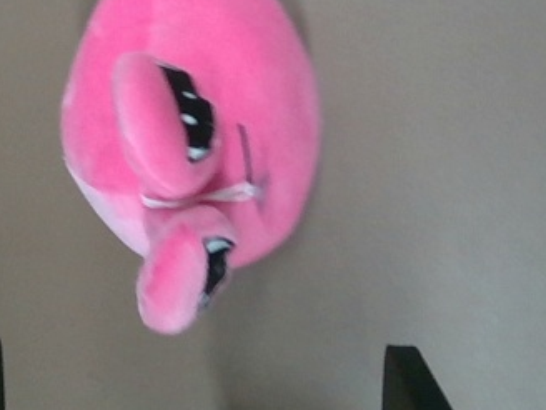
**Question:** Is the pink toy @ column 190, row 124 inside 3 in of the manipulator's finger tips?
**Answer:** No.

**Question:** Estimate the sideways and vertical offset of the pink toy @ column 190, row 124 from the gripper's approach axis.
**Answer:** Left 0.3 in; up 2.4 in.

